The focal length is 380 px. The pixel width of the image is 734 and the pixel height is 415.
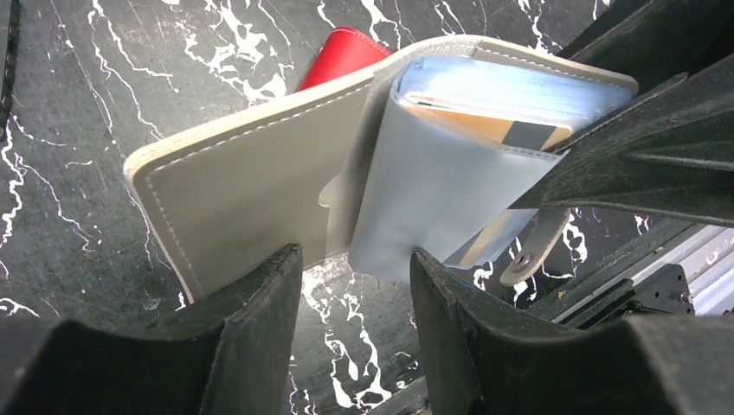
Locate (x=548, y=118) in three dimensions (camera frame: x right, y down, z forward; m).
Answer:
(0.053, -0.026, 0.105)

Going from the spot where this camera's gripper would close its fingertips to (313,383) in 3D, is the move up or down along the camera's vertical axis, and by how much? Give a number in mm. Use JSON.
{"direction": "down", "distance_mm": 104}

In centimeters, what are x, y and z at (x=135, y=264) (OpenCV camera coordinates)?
(-13.5, 3.2, 22.3)

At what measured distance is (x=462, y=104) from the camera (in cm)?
10.2

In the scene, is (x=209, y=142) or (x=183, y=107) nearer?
(x=209, y=142)

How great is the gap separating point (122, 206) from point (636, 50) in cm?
25.5

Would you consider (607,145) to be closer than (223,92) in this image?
Yes

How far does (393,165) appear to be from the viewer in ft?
0.380

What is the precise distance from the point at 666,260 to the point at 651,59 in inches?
15.35

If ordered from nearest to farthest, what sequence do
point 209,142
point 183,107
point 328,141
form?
point 209,142 < point 328,141 < point 183,107

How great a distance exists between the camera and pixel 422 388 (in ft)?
0.974

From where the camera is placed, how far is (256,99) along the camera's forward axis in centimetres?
24.8

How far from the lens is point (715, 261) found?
1.421ft

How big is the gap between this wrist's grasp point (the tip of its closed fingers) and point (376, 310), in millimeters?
142

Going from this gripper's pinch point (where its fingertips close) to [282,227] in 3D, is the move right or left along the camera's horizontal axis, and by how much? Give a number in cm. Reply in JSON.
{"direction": "left", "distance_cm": 2.4}

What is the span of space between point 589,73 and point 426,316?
91mm

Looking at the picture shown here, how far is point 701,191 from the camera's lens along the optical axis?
0.115 m

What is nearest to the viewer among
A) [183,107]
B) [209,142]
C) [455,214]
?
[209,142]

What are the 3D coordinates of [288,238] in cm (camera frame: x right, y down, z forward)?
(-2.5, 1.0, 13.4)

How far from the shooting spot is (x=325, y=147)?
0.108 meters

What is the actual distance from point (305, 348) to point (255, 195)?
0.183m

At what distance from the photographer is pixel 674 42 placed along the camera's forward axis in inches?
4.38

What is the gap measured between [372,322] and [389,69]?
0.216m

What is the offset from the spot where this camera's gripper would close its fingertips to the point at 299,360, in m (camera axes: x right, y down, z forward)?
(-0.040, 0.086, 0.110)

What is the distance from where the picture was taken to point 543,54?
112 millimetres

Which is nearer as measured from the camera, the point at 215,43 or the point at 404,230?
the point at 404,230

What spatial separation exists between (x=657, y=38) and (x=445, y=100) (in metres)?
0.069
